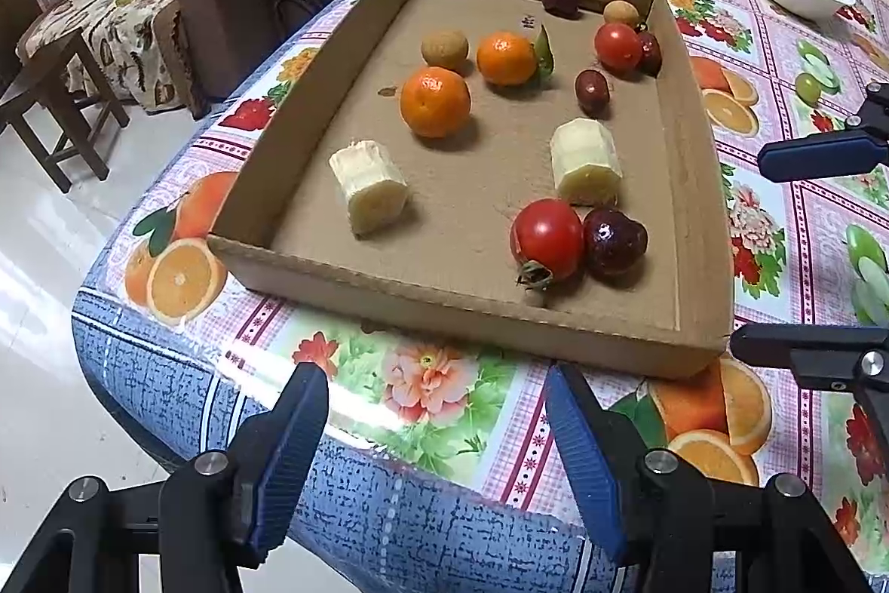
**Question:** To centre the dark plum in view, should the wrist camera pan left or right?
**Answer:** Right.

**Question:** In normalised coordinates running from -1 at the right edge to +1 at the left edge, is the dark plum's horizontal coordinate negative or positive?
**Answer:** Negative.

